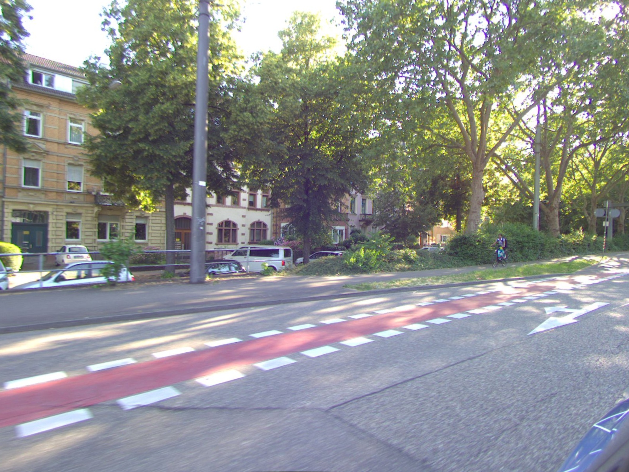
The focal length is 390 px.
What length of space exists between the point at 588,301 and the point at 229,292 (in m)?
8.46

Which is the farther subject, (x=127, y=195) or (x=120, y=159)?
(x=127, y=195)

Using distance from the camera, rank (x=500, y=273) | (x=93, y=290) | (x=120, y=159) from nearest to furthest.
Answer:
(x=93, y=290)
(x=500, y=273)
(x=120, y=159)

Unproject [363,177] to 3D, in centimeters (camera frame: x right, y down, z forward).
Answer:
(315, -362, 2536)

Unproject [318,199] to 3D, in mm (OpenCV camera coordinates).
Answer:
(242, -2304, 25745)

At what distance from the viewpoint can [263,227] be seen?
40.9 metres

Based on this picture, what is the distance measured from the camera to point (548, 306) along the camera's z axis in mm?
8720

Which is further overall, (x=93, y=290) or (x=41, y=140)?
(x=41, y=140)

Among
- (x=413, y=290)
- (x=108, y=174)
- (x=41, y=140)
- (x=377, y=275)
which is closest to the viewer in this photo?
(x=413, y=290)

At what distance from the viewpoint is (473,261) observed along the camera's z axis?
63.5 ft

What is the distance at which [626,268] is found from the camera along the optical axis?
19976mm

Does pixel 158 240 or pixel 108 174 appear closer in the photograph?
pixel 108 174

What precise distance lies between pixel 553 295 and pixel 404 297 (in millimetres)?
3991

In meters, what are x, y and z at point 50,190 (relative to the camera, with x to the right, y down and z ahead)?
(-19.01, -3.13, 27.10)

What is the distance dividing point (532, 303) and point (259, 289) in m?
6.38

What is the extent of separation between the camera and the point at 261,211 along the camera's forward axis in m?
40.6

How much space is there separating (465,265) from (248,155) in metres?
11.3

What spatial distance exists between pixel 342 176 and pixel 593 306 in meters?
17.5

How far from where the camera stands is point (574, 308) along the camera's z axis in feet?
28.0

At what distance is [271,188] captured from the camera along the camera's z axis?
26106mm

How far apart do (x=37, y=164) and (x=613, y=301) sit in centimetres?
3224

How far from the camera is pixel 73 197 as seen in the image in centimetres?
2821

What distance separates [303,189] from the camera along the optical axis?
27503 mm
